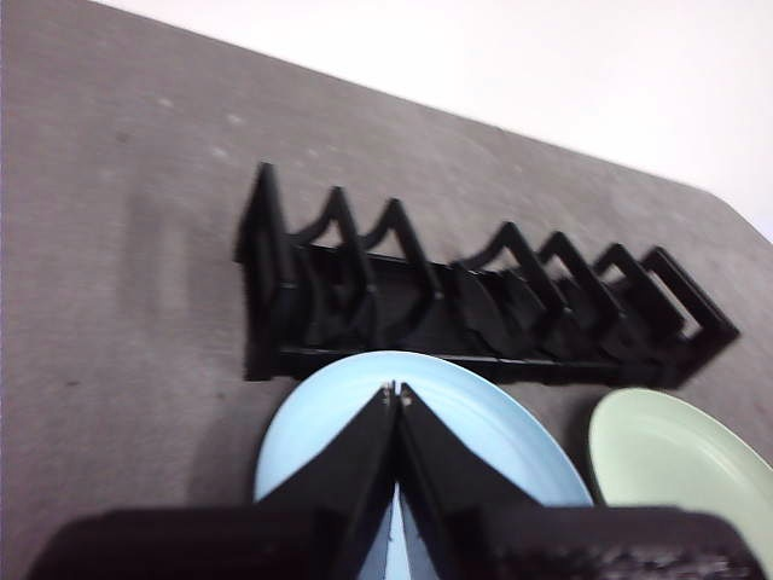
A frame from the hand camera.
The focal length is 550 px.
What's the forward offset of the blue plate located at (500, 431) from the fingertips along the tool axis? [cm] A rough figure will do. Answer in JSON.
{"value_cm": 21}
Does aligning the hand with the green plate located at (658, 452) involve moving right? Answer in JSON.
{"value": true}
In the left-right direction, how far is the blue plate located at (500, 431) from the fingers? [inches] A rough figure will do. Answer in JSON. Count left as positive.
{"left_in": -3}
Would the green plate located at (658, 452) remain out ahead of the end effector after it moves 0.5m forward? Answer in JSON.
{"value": false}
